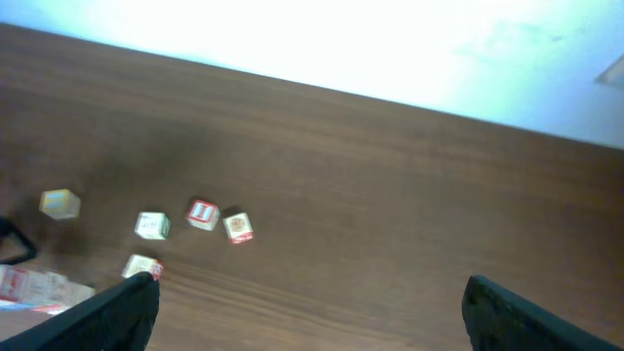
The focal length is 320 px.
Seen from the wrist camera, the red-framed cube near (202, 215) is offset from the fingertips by 0.152 m to the left.
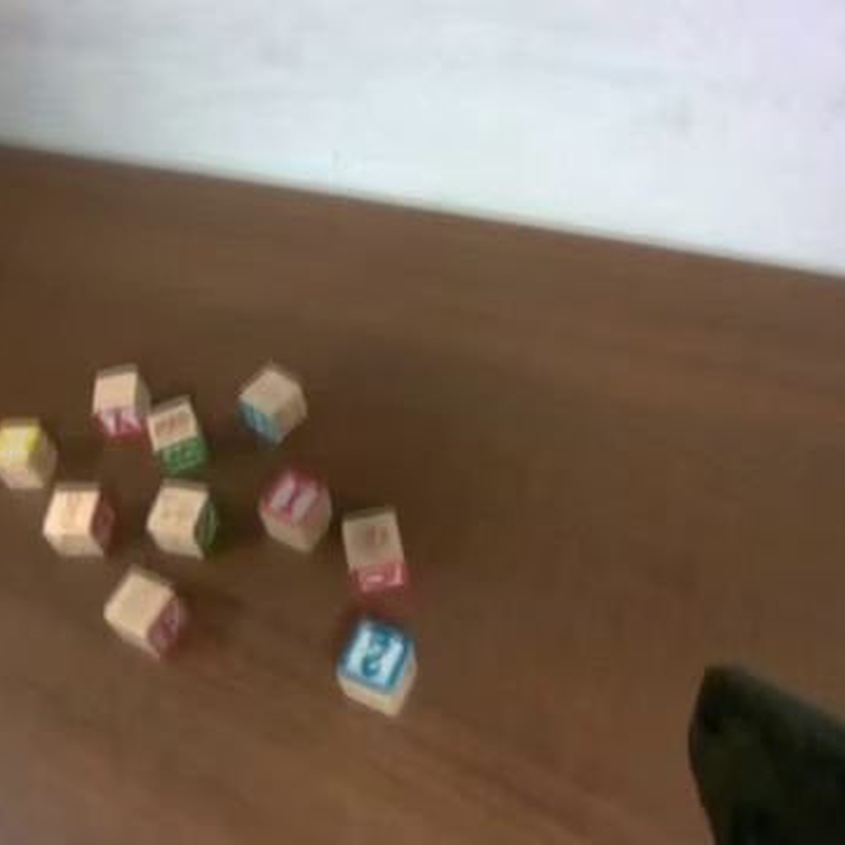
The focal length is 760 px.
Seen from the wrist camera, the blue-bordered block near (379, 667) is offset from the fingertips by 0.026 m to the right.
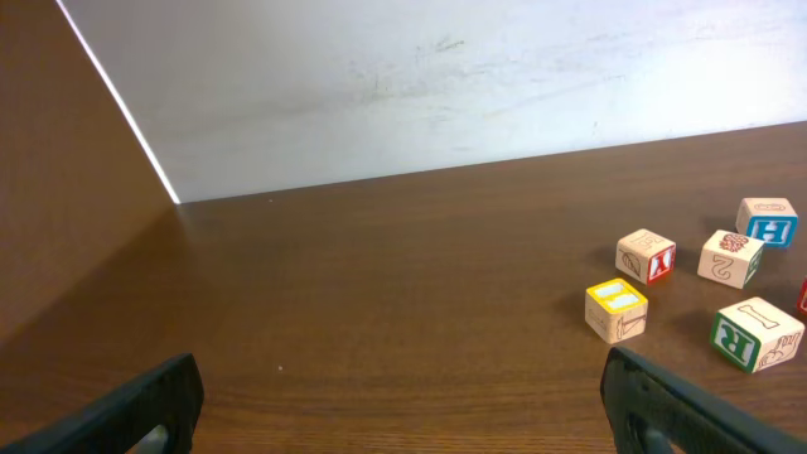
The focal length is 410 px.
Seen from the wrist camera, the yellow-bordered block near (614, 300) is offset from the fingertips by 0.148 m to the right.
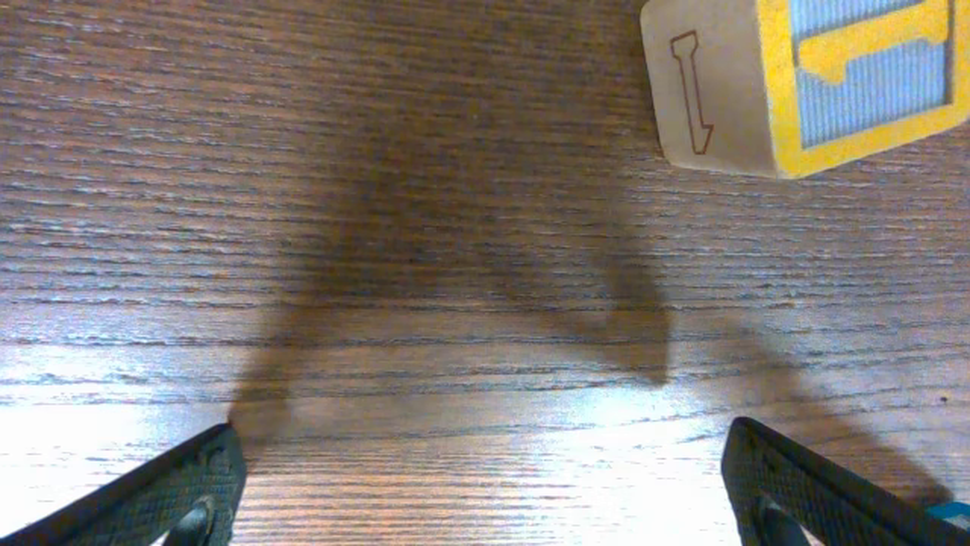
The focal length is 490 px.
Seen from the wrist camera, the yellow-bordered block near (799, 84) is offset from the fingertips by 0.042 m to the right.
